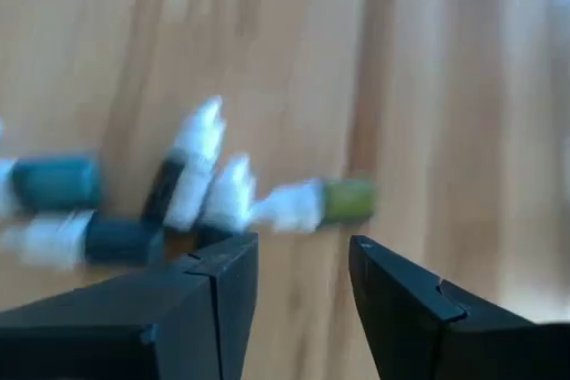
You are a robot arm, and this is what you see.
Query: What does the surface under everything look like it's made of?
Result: Light brown striped wood
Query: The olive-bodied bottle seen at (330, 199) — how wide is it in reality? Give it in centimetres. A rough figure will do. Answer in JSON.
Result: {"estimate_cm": 2}
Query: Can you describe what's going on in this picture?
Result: A dark two-fingered gripper reaches in from the bottom of the view over a striped surface. Several small items with white ends and dark, teal or green bodies lie loosely grouped beyond it, mostly toward the left. The picture is quite blurry, and the right side of the surface is mostly bare.
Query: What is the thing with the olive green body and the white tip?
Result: A small bottle, it seems
